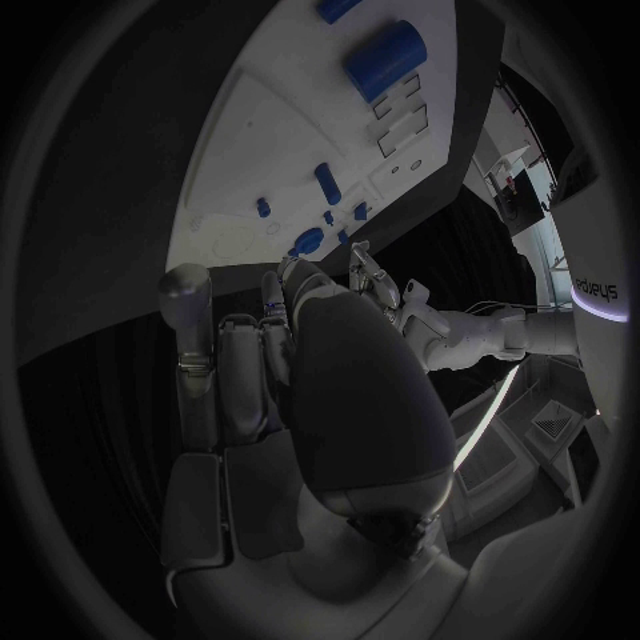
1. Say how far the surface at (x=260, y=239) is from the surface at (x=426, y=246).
44.0 inches
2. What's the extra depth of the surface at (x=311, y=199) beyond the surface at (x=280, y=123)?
4.6 inches
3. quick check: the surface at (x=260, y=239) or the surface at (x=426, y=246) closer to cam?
the surface at (x=260, y=239)
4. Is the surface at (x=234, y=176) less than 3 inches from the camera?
nope
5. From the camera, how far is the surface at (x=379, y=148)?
7.4 inches
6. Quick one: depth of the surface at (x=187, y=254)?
7.6 inches
